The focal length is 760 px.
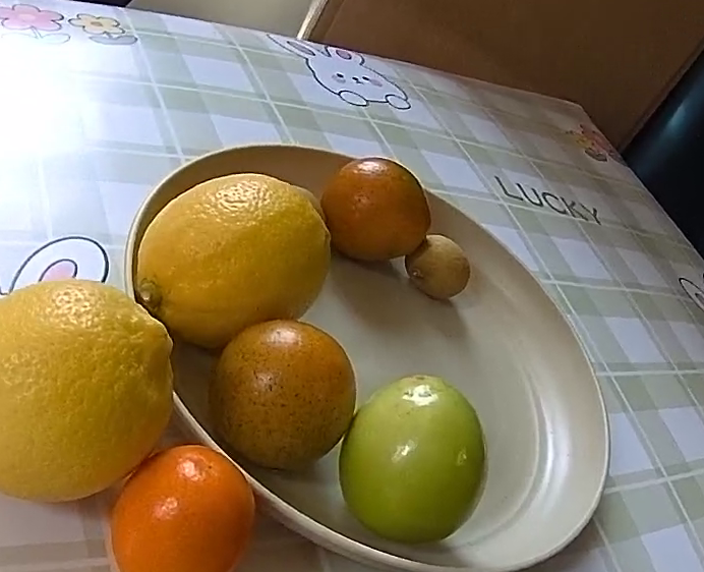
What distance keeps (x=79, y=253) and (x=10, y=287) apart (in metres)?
0.032

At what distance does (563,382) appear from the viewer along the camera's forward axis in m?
0.311

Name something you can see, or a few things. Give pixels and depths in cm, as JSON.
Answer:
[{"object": "cream plate", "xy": [571, 396], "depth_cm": 30.6}, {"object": "lemon", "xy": [52, 391], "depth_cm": 15.8}]

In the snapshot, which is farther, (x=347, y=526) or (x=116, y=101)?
(x=116, y=101)

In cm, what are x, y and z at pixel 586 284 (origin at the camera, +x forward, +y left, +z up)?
(42.2, -13.4, 0.4)

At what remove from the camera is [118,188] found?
0.295 m

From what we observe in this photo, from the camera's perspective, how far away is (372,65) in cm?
50.9

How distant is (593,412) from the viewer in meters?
0.294

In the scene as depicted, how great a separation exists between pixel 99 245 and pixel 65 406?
121 mm

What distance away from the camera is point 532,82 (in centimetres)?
68.9

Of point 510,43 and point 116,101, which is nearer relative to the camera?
point 116,101

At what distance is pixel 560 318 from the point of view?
1.076ft

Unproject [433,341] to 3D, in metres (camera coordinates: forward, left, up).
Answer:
(0.312, -0.034, -0.022)

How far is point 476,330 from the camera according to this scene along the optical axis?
331 mm

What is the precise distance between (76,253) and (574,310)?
0.254 m

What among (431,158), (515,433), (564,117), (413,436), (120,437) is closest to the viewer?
(120,437)

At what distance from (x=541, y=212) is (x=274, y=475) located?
29.3cm

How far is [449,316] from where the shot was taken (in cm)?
32.8
